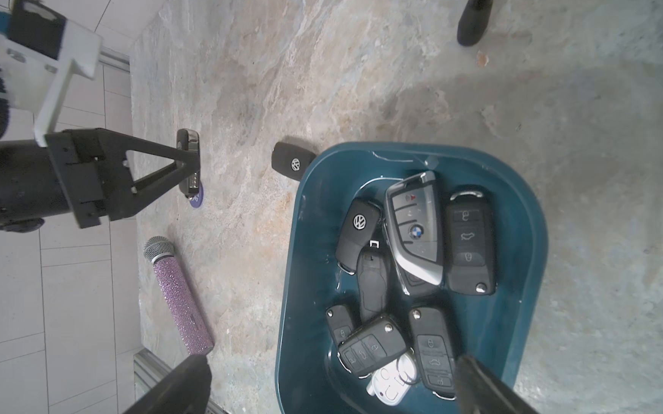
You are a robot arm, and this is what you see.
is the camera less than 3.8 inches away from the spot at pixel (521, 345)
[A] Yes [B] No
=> B
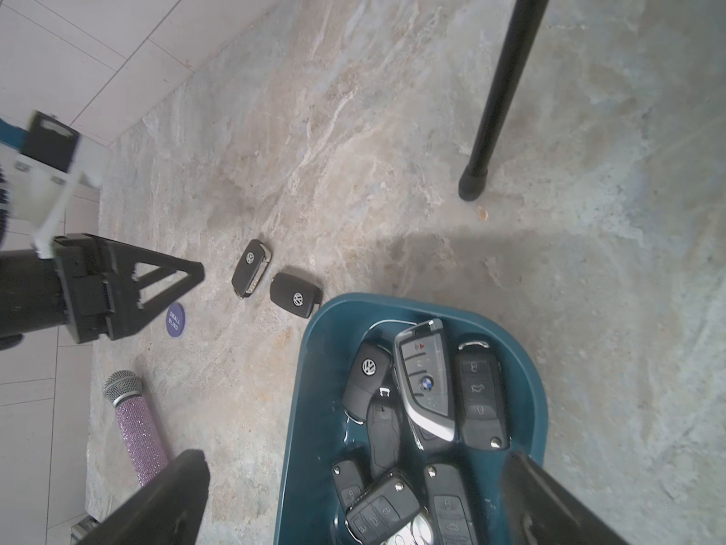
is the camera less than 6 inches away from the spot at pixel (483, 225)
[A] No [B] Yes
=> A
